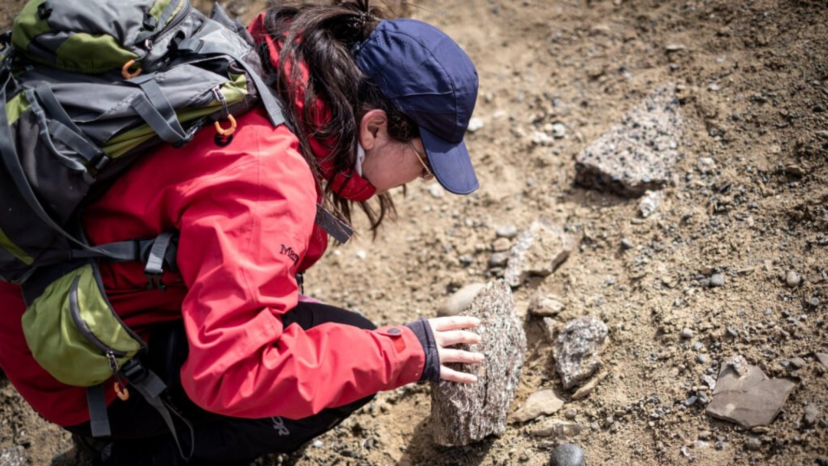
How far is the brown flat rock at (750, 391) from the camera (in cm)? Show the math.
Edge pixels: (717, 376), (781, 408)
Physical size ≈ 28.4 cm
Apparent size = √((781 − 717)² + (408 − 376)²) = 72 px
Focal length ≈ 620 px
Depth = focal length × physical size / apparent size = 620 × 28.4 / 72 = 244.6 cm
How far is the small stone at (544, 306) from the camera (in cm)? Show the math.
Edge pixels: (528, 305), (564, 305)
Physical size ≈ 19.1 cm
Apparent size = 564 − 528 = 36 px
Depth = focal length × physical size / apparent size = 620 × 19.1 / 36 = 328.9 cm
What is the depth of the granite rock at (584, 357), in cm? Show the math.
Edge pixels: (587, 316), (568, 389)
Physical size ≈ 36.0 cm
Apparent size = √((587 − 568)² + (389 − 316)²) = 75 px
Depth = focal length × physical size / apparent size = 620 × 36.0 / 75 = 297.6 cm
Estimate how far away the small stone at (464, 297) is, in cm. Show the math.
Edge pixels: (438, 315), (484, 283)
Physical size ≈ 29.7 cm
Apparent size = √((484 − 438)² + (315 − 283)²) = 56 px
Depth = focal length × physical size / apparent size = 620 × 29.7 / 56 = 328.8 cm
